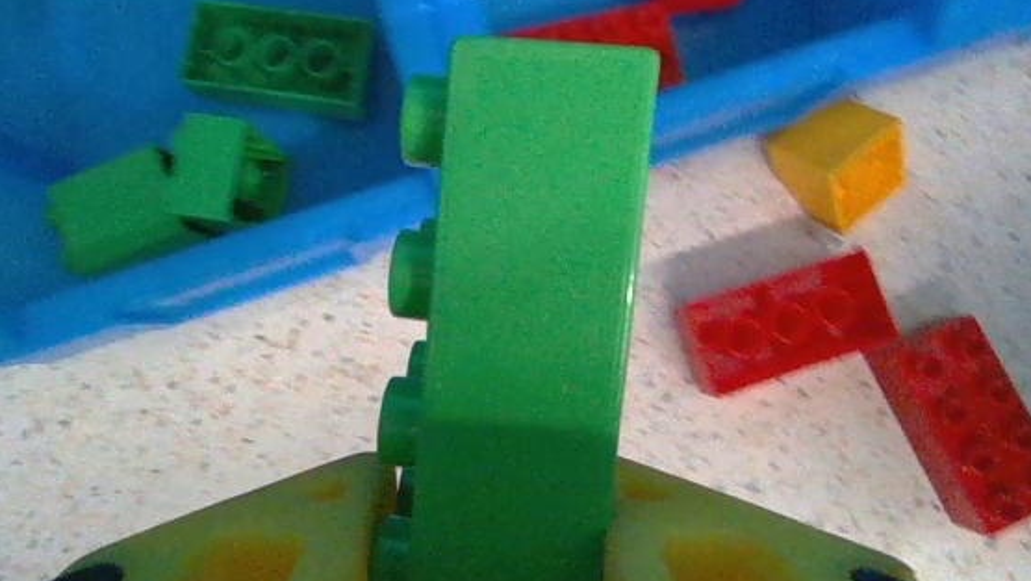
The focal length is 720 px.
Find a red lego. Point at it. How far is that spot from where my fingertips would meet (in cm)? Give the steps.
Where the fingertips would meet: at (480, 492), depth ≈ 9.3 cm
Red lego: at (980, 446), depth ≈ 22.7 cm
Ahead = object depth − fingertip depth = 22.7 − 9.3 = 13.4 cm
Right of the fingertips ≈ 16.1 cm
Down from the fingertips ≈ 3.5 cm
Total distance = √(ahead² + right² + down²) = √(13.4² + 16.1² + 3.5²) = 21.2 cm
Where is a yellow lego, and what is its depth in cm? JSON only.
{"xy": [839, 158], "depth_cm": 23.7}
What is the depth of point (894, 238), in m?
0.26
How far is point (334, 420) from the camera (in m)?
0.26
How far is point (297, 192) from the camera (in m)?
0.27
